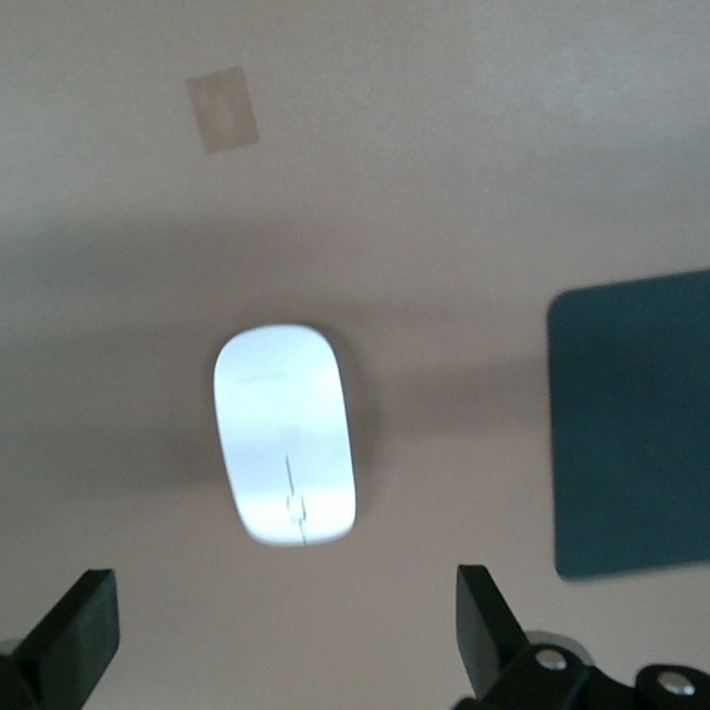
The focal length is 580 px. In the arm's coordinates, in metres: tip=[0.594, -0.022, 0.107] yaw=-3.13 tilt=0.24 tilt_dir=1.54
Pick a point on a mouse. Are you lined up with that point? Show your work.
Mouse: at (277, 376)
Where the gripper would land: (304, 422)
Error right in the image ≈ -0.012 m
Error up in the image ≈ 0.022 m
Image right, in the arm's axes = (cos(yaw), sin(yaw)) = (cos(-3.13), sin(-3.13)) = (-1.000, -0.012)
Image up, in the arm's axes = (-sin(yaw), cos(yaw)) = (0.012, -1.000)
Move = error right * image right + error up * image up = -0.012 * (-1.000, -0.012) + 0.022 * (0.012, -1.000) = (0.012, -0.022) m
New position = tip + move = (0.594, -0.022) + (0.012, -0.022) = (0.606, -0.044) m
Distance to move = sqrt(0.012^2 + (-0.022)^2) = 0.025 m
Lined up (within 0.02 m)? 0.025 >= 0.02, so no
